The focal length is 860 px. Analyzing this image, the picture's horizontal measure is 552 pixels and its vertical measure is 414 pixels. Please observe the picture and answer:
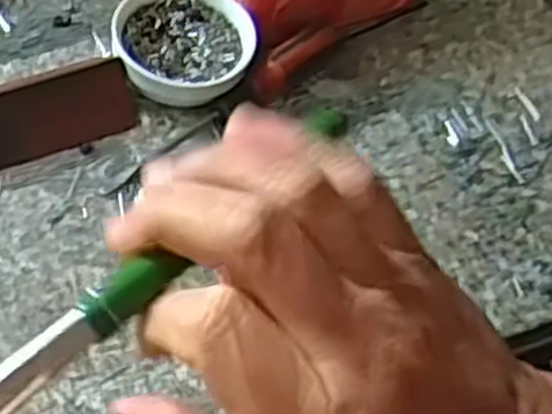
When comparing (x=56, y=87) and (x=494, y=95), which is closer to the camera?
(x=56, y=87)

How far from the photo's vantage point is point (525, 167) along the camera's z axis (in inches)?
18.89

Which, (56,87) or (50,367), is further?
(56,87)

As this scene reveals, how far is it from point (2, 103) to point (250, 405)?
244 millimetres

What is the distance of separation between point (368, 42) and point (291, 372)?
332mm

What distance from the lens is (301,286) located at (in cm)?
20.4

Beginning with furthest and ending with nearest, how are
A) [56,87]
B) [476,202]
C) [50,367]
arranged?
[476,202], [56,87], [50,367]

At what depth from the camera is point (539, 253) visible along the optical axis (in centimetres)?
44.9

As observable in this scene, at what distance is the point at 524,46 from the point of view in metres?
0.532

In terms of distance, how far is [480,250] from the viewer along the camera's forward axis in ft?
1.450

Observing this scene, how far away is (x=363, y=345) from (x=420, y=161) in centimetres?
26.9

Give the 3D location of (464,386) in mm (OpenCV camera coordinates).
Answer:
(44, 44, 225)

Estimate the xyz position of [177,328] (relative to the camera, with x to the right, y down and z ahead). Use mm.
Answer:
(-24, 29, 206)

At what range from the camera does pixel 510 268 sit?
17.38 inches

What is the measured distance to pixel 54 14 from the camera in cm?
46.3

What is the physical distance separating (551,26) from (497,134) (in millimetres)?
97

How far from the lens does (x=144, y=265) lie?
0.217 metres

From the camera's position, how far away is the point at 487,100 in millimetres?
503

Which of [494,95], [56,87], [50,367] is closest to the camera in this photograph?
[50,367]

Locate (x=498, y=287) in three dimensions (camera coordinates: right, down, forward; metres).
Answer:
(0.099, 0.038, 0.433)

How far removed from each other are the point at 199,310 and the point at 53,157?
0.767ft

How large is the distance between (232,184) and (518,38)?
0.363 meters
